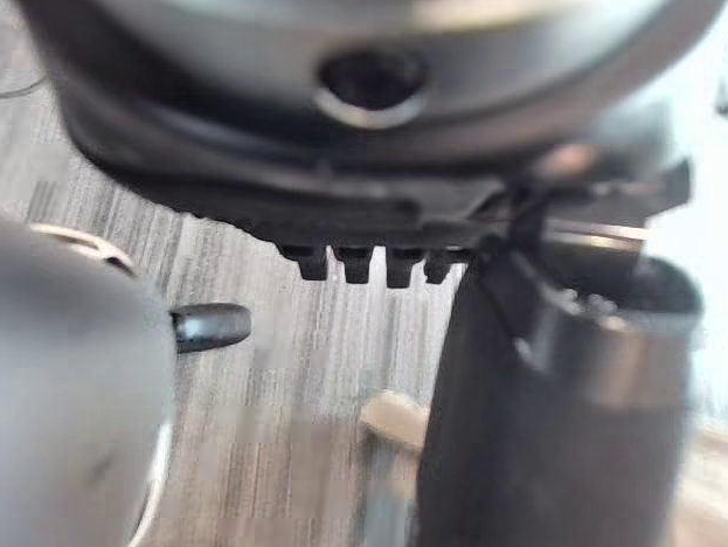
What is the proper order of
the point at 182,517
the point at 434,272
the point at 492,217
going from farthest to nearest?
the point at 182,517
the point at 434,272
the point at 492,217

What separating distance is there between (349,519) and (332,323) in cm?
35.6

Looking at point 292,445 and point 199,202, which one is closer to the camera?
point 199,202

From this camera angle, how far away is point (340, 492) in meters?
0.609

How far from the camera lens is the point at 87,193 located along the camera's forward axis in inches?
22.14

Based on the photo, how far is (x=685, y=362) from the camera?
3.9 centimetres

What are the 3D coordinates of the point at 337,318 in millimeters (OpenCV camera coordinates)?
(-49, 84, 641)

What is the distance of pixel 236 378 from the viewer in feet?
1.895

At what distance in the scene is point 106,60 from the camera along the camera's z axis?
5.5 centimetres

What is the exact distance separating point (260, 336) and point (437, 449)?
0.574 m

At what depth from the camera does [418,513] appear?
0.066 meters

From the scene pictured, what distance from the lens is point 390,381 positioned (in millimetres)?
663

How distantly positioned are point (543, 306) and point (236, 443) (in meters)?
0.631

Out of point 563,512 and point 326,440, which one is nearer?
point 563,512

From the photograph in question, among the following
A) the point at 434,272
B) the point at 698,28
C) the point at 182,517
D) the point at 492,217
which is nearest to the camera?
the point at 698,28

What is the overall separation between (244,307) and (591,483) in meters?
0.576

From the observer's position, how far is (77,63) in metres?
0.056

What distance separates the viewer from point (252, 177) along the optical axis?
5.4 cm

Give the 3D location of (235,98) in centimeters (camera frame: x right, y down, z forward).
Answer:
(-1.6, -2.2, 4.6)

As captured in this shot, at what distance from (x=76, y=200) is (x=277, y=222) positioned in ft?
2.144

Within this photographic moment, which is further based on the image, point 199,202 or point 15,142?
point 15,142

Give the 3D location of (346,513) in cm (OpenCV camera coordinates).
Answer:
(-3.2, 43.4, 60.8)
